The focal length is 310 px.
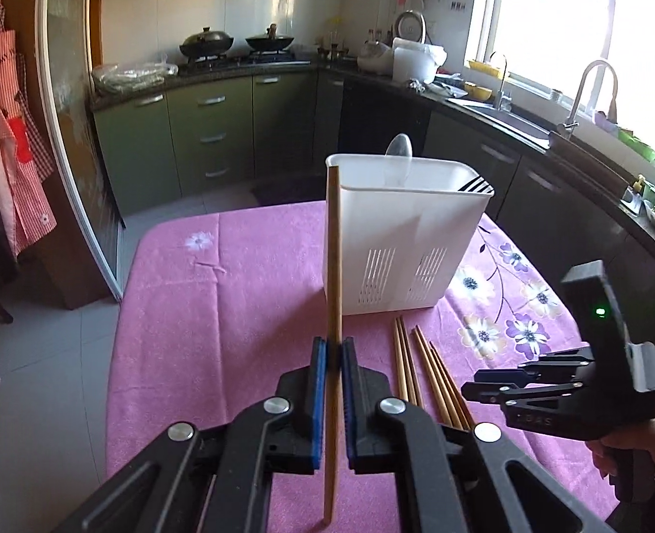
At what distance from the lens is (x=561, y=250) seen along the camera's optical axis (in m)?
0.716

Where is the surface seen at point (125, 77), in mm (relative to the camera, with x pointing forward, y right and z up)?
(1065, -1022, 958)

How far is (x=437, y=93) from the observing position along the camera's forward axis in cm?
106.2

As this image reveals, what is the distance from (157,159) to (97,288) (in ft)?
2.507

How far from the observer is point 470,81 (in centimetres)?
128.7

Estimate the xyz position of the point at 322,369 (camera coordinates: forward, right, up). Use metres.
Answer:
(0.101, -0.002, -0.035)

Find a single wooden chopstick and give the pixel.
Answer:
[333,264]

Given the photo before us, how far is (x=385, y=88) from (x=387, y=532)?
1.401m

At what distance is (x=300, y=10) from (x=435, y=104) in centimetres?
153.5

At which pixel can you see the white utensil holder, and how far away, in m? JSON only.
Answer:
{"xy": [405, 239], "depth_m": 0.257}

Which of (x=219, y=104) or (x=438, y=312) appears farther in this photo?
(x=219, y=104)

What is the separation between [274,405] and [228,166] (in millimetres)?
1828

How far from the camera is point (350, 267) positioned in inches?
10.80

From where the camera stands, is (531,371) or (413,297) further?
(413,297)

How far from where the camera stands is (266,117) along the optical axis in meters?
1.593

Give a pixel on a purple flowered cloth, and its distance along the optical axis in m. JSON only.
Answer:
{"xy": [216, 304], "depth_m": 0.327}

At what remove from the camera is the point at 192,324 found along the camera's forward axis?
0.997 feet

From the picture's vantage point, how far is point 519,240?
0.850 metres

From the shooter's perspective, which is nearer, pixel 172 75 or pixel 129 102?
pixel 129 102

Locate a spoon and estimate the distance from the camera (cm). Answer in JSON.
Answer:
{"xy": [398, 150], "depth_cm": 26.5}

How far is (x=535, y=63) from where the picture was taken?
101.1 centimetres
